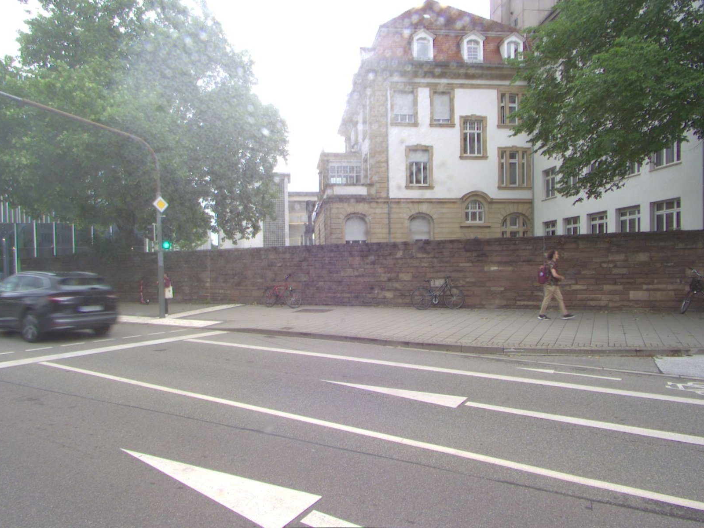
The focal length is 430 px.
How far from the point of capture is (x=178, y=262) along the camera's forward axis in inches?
753

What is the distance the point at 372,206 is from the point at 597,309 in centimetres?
1913

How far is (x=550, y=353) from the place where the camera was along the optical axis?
27.1 feet

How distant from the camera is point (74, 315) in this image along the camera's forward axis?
359 inches

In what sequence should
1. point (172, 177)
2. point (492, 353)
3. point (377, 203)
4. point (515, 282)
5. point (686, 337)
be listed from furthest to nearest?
point (377, 203)
point (172, 177)
point (515, 282)
point (686, 337)
point (492, 353)

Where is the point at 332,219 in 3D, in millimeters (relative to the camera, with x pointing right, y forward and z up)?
(-1406, 30358, 3018)

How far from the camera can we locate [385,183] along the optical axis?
30874 mm

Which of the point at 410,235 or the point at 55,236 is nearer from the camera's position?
the point at 410,235

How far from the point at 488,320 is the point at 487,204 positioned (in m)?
21.6

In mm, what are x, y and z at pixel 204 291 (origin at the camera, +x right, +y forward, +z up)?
(-6469, 18602, -1169)

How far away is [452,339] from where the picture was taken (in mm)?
9389

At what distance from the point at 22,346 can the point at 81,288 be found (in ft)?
5.25

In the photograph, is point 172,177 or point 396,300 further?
point 172,177

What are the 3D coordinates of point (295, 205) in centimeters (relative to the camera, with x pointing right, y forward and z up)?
(-815, 6147, 799)

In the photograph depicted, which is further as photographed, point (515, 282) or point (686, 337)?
point (515, 282)

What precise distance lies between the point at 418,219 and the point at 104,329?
24164 mm

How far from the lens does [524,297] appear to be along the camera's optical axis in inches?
552

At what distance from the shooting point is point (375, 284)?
15.8m

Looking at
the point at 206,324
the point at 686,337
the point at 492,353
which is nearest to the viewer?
the point at 492,353

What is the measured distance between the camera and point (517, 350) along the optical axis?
8340 mm

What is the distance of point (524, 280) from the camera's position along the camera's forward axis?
14.0 meters

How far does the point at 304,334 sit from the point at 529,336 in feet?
16.7

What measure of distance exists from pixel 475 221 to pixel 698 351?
26912mm
